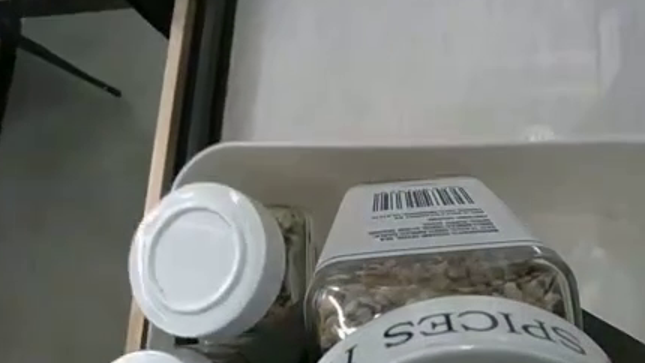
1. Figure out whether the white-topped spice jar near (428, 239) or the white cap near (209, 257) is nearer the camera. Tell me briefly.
Closer: the white-topped spice jar
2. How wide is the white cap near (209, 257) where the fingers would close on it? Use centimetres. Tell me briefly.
About 4.0 centimetres.
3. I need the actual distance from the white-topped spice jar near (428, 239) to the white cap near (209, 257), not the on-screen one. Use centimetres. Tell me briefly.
Around 6.1 centimetres.
